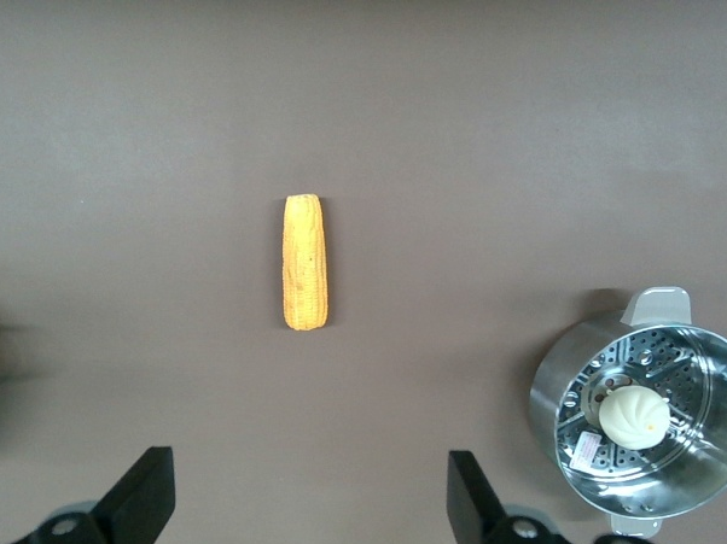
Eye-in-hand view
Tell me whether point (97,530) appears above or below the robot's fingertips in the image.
In the image, point (97,530) is below the robot's fingertips.
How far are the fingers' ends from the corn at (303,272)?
36.8 cm from the fingertips.
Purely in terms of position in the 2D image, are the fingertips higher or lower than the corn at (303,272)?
The fingertips are lower in the 2D image.
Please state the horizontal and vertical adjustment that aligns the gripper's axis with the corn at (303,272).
The gripper should go 3.3 cm left and 3.9 cm up.
